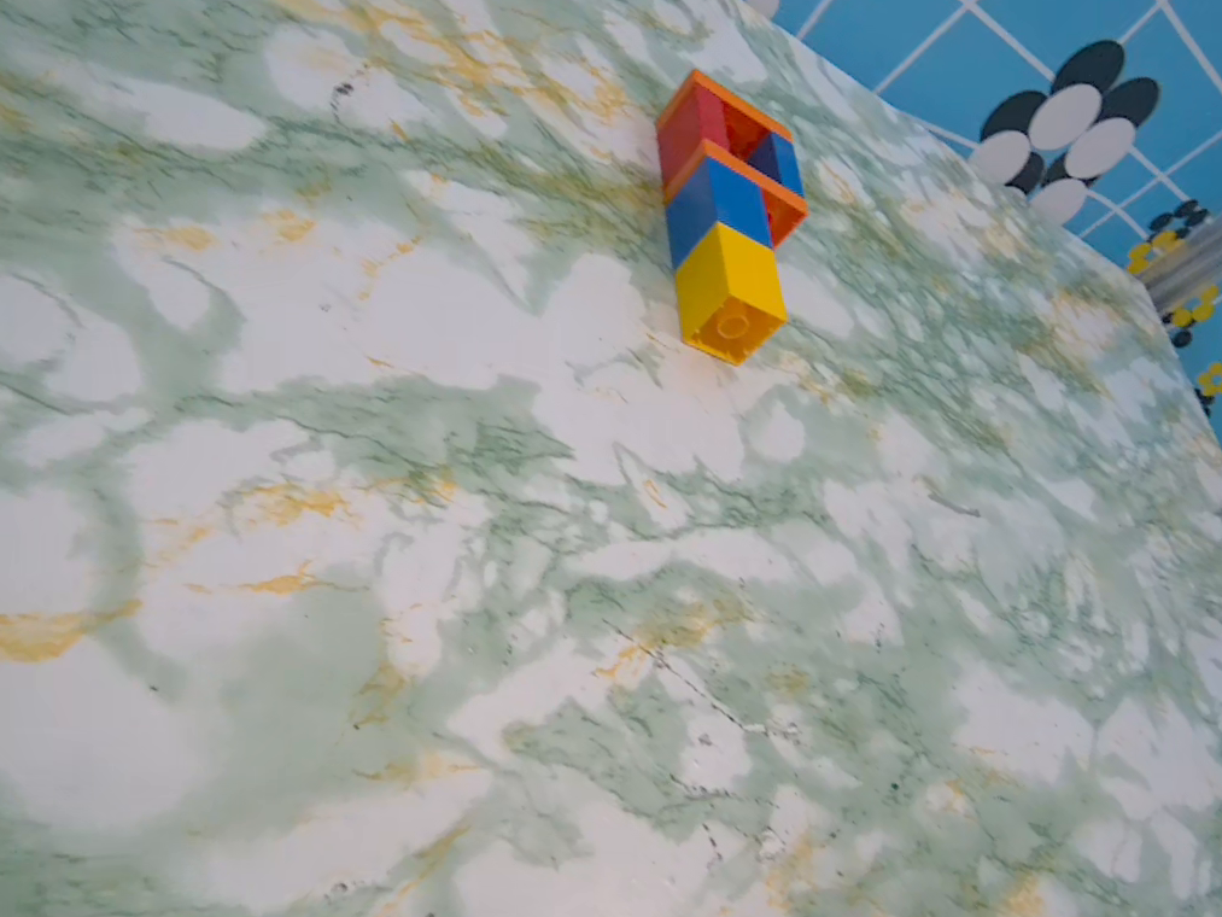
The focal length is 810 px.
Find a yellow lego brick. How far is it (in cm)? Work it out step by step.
Pixel: (728, 278)
Endpoints: (689, 343), (770, 249)
Size in the image = √((770 − 689)² + (343 − 249)²) = 124 px
Physical size ≈ 5.2 cm
Distance = focal length × physical size / size in the image = 810 × 5.2 / 124 = 34.0 cm
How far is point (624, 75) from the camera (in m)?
0.419
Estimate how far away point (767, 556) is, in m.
0.323
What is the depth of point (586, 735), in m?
0.244
